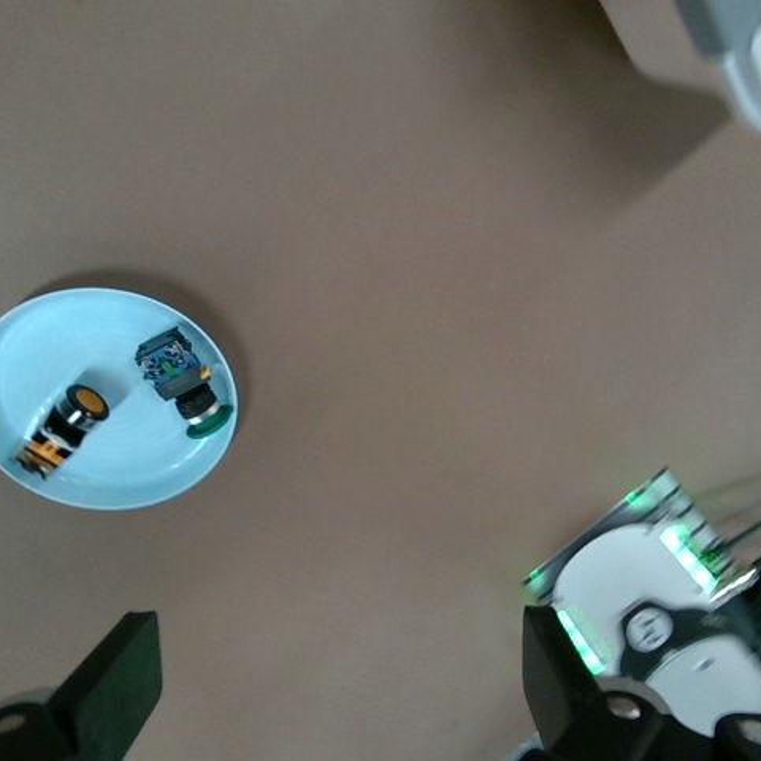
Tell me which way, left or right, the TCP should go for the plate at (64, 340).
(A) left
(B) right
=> (A)
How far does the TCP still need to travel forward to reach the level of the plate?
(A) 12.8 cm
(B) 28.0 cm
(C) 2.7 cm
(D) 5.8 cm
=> (B)
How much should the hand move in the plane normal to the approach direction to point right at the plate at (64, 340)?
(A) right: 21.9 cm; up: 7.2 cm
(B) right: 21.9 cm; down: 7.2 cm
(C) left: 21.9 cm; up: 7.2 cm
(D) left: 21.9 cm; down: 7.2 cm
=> (C)
